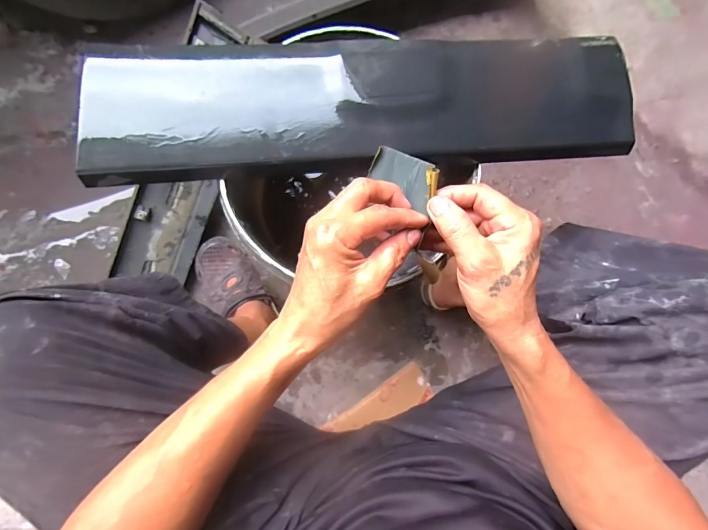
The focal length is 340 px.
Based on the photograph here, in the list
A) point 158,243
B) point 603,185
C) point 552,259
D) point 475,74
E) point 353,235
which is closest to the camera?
point 353,235

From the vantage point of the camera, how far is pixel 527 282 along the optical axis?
252mm

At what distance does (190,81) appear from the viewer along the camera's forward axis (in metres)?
0.35

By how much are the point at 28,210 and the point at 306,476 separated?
74.7cm

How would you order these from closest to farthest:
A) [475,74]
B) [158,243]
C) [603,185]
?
1. [475,74]
2. [158,243]
3. [603,185]

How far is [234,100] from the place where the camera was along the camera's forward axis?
1.153 ft

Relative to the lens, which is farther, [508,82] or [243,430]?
[508,82]

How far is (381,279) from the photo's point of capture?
0.25m

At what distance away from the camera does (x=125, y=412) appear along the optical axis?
0.28 m

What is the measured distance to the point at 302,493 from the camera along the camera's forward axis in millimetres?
357

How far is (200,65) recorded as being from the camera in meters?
0.35

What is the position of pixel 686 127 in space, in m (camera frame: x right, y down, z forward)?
(0.890, -0.369, 0.910)

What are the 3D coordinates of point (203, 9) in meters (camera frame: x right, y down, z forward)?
(-0.277, -0.469, 0.624)

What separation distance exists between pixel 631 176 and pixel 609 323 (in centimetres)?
71.2

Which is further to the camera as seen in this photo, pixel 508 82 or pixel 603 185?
pixel 603 185

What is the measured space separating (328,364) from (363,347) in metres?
0.08

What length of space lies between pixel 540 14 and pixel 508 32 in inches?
3.61

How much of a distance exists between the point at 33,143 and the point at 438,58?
2.797 feet

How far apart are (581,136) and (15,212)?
998 mm

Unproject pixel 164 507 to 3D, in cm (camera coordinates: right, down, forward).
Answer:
(-13.0, 16.6, 23.3)

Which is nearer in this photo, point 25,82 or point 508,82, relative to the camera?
point 508,82

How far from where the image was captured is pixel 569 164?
84.1 centimetres

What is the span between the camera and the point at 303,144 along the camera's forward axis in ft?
1.17
